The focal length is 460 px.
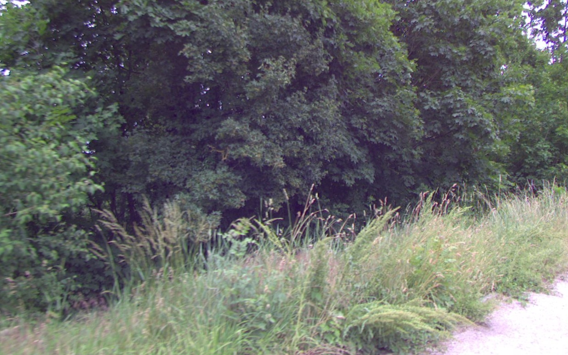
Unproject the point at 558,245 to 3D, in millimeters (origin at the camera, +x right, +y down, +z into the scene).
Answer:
(4001, 953, 6857)

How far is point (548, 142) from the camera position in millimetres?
19030

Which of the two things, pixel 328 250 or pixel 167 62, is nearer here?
pixel 167 62

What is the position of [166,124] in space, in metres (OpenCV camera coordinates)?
(-2.17, -0.94, 8.31)

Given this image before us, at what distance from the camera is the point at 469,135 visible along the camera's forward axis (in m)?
11.0

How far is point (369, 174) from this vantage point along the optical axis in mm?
10922

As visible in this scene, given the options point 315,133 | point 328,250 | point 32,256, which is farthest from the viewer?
point 328,250

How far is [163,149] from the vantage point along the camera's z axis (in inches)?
296

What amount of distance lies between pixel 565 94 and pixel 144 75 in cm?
1859

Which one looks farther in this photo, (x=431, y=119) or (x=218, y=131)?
(x=431, y=119)

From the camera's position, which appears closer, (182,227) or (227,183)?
(182,227)

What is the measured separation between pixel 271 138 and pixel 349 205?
5.75 m

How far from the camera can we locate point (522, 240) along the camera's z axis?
6361 millimetres

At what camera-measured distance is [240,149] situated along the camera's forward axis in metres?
6.48

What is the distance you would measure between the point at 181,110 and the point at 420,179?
7.64m

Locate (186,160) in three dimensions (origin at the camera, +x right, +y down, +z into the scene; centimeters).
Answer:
(-171, -28, 789)

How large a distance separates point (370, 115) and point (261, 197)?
3753 millimetres

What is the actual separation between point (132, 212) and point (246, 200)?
12.6 ft

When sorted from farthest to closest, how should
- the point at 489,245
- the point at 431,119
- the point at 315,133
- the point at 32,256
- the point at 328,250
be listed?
the point at 431,119 > the point at 328,250 > the point at 32,256 > the point at 315,133 > the point at 489,245

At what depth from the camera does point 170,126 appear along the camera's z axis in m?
8.25

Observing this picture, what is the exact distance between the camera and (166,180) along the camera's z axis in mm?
7525

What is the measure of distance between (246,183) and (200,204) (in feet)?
2.73

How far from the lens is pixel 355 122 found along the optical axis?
410 inches
